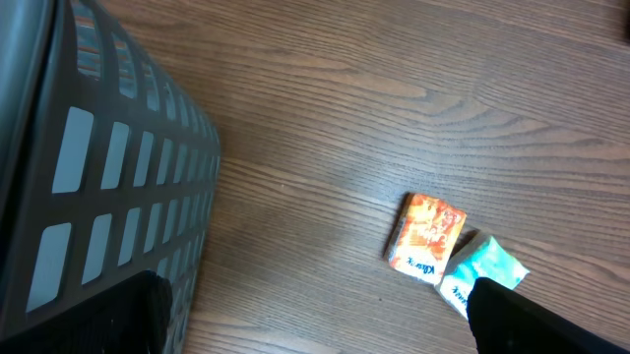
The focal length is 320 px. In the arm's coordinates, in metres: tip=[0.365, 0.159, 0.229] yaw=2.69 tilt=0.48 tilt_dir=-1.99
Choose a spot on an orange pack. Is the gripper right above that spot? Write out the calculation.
Orange pack: pixel (427, 230)
Where the gripper would land: (319, 217)
Error right in the picture ≈ 0.103 m
Error up in the picture ≈ -0.008 m
Picture right, in the arm's axes = (cos(yaw), sin(yaw)) = (cos(2.69), sin(2.69)) = (-0.900, 0.436)
Picture up, in the arm's axes = (-sin(yaw), cos(yaw)) = (-0.436, -0.900)
Move = error right * picture right + error up * picture up = 0.103 * (-0.900, 0.436) + (-0.008) * (-0.436, -0.900) = (-0.089, 0.052) m
Goal = tip + move = (0.365, 0.159) + (-0.089, 0.052) = (0.276, 0.211) m
Distance to move = sqrt((-0.089)^2 + 0.052^2) = 0.103 m
Lined up (within 0.02 m)? 0.103 >= 0.02, so no
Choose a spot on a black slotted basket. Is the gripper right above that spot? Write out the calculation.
Black slotted basket: pixel (112, 151)
Where the gripper would land: (319, 217)
Error right in the picture ≈ -0.077 m
Error up in the picture ≈ 0.044 m
Picture right, in the arm's axes = (cos(yaw), sin(yaw)) = (cos(2.69), sin(2.69)) = (-0.900, 0.436)
Picture up, in the arm's axes = (-sin(yaw), cos(yaw)) = (-0.436, -0.900)
Move = error right * picture right + error up * picture up = -0.077 * (-0.900, 0.436) + 0.044 * (-0.436, -0.900) = (0.050, -0.073) m
Goal = tip + move = (0.365, 0.159) + (0.050, -0.073) = (0.415, 0.086) m
Distance to move = sqrt(0.050^2 + (-0.073)^2) = 0.088 m
Lined up (within 0.02 m)? 0.088 >= 0.02, so no
